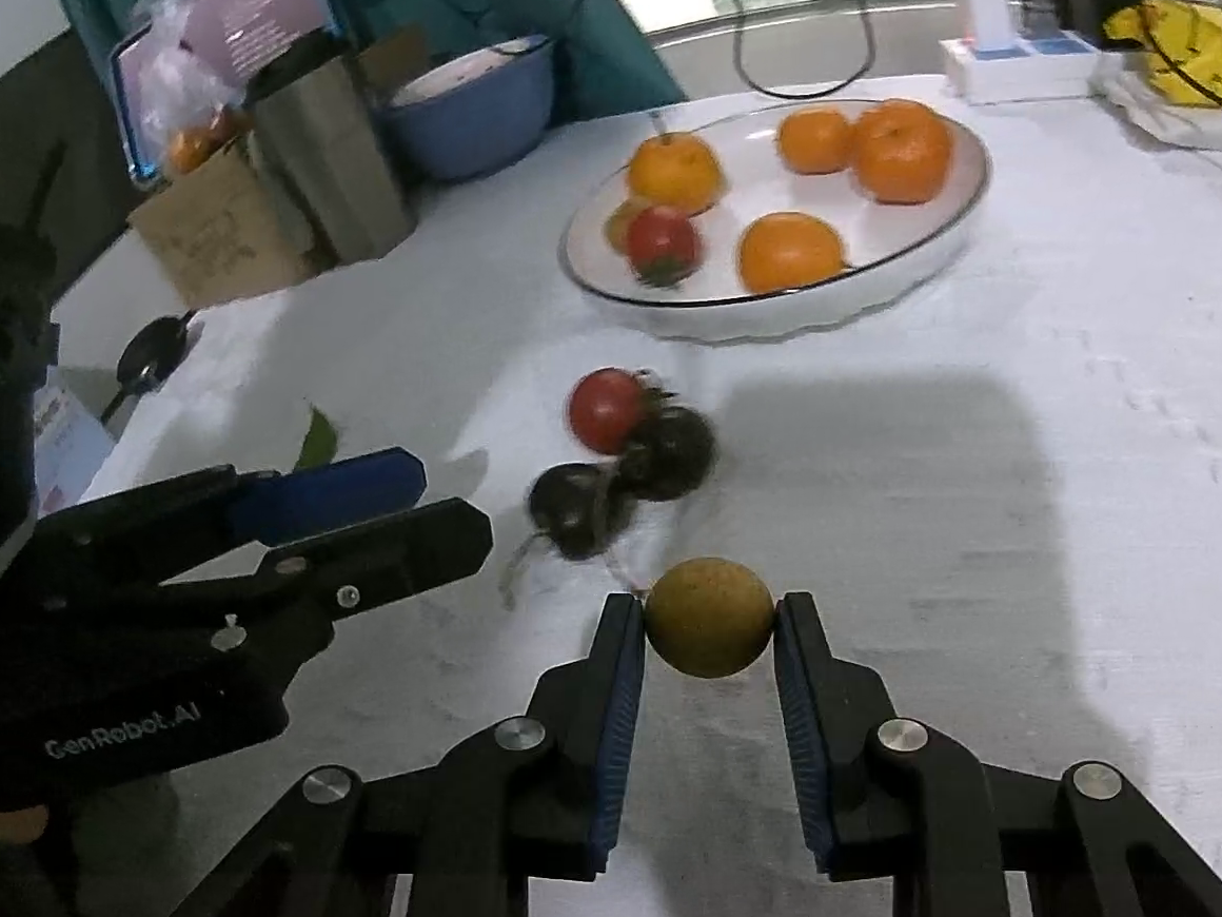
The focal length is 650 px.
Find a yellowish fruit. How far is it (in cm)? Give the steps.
Pixel: (706, 610)
Opposite edges: (709, 558), (709, 678)
Span in pixels = 678 - 558 = 120 px
Real span ≈ 2.3 cm
Distance from the camera = focal length * real span / span in pixels = 650 * 2.3 / 120 = 12.5 cm
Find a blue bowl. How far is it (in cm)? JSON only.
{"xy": [478, 111], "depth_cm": 39.5}
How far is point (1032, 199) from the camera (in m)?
0.233
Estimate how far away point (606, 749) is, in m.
0.079
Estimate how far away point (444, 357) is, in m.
0.279
